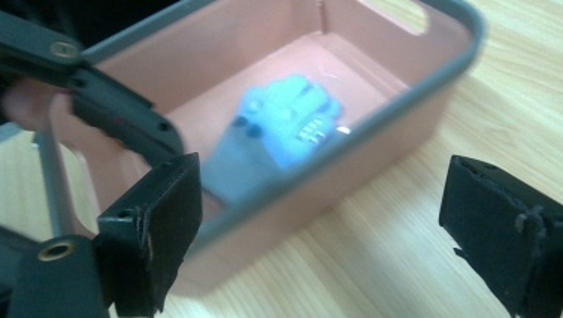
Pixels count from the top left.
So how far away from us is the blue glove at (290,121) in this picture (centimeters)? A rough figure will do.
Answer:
26 centimeters
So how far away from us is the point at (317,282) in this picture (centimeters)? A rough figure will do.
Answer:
21 centimeters
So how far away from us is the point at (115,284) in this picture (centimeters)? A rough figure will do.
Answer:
7 centimeters
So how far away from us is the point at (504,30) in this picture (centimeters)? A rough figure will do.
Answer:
30 centimeters
